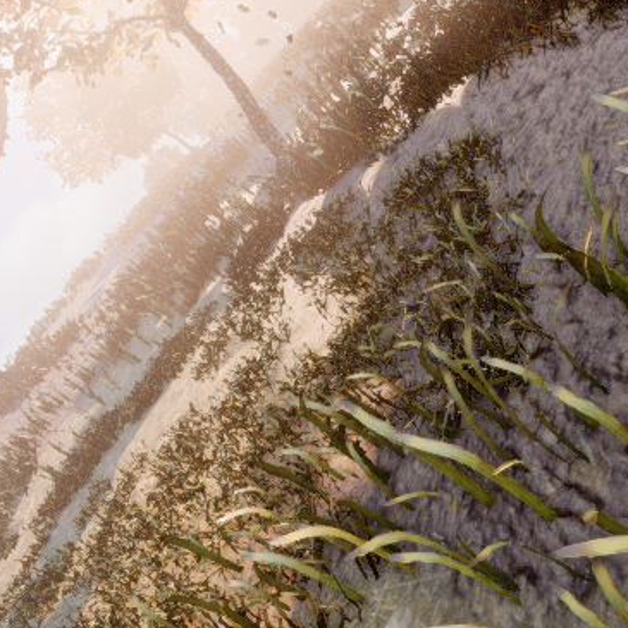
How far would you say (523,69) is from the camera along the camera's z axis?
25.3ft

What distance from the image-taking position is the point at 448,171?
24.4ft

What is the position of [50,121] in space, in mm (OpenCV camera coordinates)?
(-29282, -21463, 59477)

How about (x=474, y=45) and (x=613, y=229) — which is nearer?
(x=613, y=229)

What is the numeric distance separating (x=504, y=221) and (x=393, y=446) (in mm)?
2631

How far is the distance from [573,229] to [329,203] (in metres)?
6.92

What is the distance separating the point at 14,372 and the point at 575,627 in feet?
120

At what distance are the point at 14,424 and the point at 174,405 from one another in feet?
64.8

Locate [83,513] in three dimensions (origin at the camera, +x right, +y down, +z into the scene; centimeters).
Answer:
(-529, 454, 1255)

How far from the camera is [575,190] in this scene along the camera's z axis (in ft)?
16.2

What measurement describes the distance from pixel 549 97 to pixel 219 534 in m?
6.52

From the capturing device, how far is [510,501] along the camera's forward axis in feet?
11.4

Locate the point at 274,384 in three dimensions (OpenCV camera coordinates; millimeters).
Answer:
(-594, 1021, 8099)

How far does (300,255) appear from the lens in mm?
11268

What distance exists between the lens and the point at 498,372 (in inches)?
170

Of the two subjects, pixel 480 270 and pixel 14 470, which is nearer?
pixel 480 270

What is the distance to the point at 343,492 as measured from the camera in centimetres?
506

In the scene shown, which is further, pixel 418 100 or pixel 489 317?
pixel 418 100

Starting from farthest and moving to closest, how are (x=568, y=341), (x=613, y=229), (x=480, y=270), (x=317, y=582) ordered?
(x=480, y=270) > (x=317, y=582) > (x=568, y=341) > (x=613, y=229)

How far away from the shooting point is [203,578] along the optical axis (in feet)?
20.7

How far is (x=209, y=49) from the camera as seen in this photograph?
621 inches

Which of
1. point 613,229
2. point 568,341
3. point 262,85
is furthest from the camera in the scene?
point 262,85

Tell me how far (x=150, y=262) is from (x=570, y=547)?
22470mm
